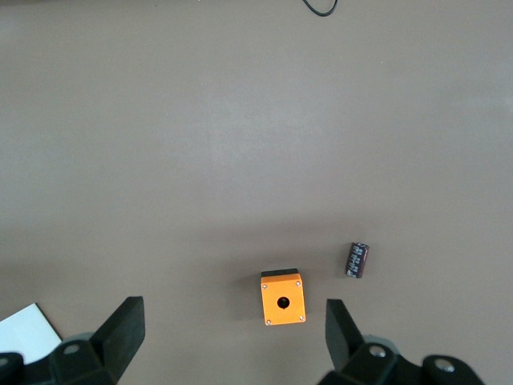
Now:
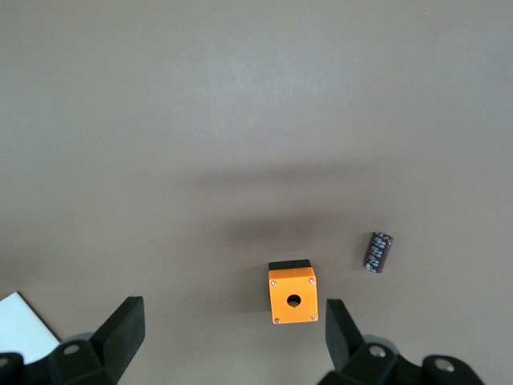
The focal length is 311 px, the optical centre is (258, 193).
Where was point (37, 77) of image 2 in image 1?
[69, 116]
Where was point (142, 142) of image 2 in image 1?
[152, 167]
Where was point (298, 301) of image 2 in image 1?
[287, 303]
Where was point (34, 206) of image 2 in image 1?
[57, 224]
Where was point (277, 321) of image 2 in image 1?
[269, 322]
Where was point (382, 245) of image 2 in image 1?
[360, 252]
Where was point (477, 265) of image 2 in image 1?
[446, 270]
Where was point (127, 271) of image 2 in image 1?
[135, 282]
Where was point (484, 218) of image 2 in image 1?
[447, 228]
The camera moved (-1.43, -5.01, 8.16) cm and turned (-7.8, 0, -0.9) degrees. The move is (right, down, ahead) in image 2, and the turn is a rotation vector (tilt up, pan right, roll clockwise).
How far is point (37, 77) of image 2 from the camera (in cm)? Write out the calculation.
In image 1: (69, 116)
Lens distortion: small
Without the rotation = (69, 116) rotated by (7.8, 0, 0.9) degrees = (62, 66)
Parallax in x = 62 - 37 = 25 px
Pixels from centre = 62 - 258 = -196 px
Depth = (focal length * move right - pixels from centre * move ahead) / parallax = (311 * (-1.43) - (-196) * 8.16) / 25 = (-444.73 - (-1599.36)) / 25 = 1154.63 / 25 = 46.2 cm
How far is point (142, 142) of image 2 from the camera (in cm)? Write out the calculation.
In image 1: (152, 167)
Lens distortion: small
Without the rotation = (152, 167) rotated by (7.8, 0, 0.9) degrees = (150, 122)
Parallax in y = 122 - 142 = -20 px
Pixels from centre = 122 - 193 = -71 px
Depth = (focal length * move down - pixels from centre * move ahead) / parallax = (311 * (-5.01) - (-71) * 8.16) / (-20) = (-1558.11 - (-579.36)) / (-20) = -978.75 / (-20) = 48.9 cm
